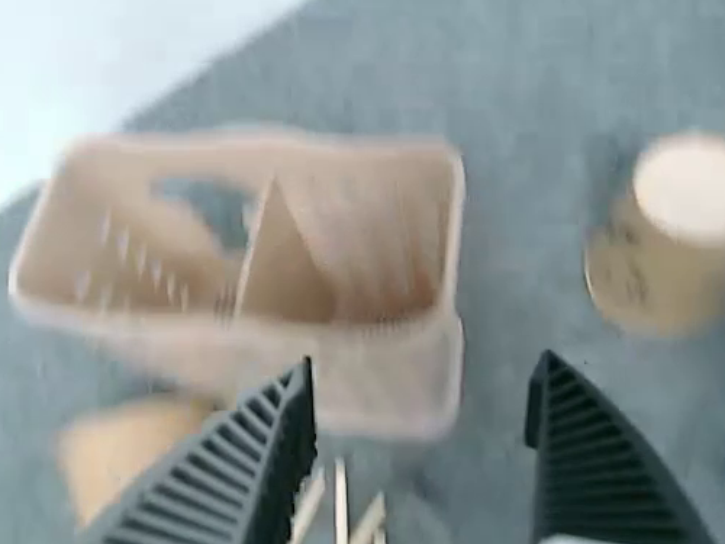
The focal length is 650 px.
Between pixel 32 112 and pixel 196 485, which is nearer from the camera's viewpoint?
pixel 196 485

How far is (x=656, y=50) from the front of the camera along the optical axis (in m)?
0.408

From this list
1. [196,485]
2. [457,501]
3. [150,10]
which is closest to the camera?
[196,485]

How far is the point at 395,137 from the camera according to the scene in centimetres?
42.2

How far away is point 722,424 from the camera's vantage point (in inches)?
12.67

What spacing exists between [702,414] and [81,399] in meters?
0.341

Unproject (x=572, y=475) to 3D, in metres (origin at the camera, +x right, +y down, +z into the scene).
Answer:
(0.030, 0.029, 0.092)

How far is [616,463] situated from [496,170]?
321 millimetres

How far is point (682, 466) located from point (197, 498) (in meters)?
0.298

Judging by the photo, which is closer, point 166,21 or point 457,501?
point 457,501

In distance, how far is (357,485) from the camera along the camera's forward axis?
33.9cm

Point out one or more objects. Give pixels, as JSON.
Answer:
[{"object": "upturned paper cup", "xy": [676, 228]}, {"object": "tan slotted basket", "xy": [238, 344]}]

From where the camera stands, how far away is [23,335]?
413 mm

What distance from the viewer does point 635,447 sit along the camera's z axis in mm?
96

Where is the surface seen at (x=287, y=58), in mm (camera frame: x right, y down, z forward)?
(-52, -150, 463)

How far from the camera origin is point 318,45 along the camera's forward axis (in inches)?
18.18

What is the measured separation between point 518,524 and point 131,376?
0.760 feet

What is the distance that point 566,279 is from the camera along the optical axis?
0.365 m
